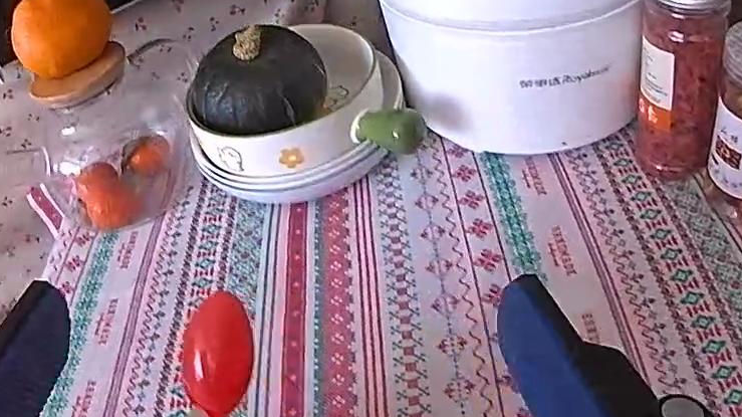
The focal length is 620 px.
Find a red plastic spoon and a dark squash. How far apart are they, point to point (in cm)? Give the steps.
Red plastic spoon: pixel (215, 357), depth ≈ 19.2 cm
Dark squash: pixel (259, 80), depth ≈ 43.4 cm
Offset across the image ≈ 10.7 cm
Depth offset = 43.4 - 19.2 = 24.2 cm
Distance = √(offset across the image² + depth offset²) = √(10.7² + 24.2²) = 26.5 cm
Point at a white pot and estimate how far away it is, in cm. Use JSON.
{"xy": [560, 84], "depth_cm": 37.5}
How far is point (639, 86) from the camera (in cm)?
38.5
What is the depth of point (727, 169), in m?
0.308
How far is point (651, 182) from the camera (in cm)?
37.5
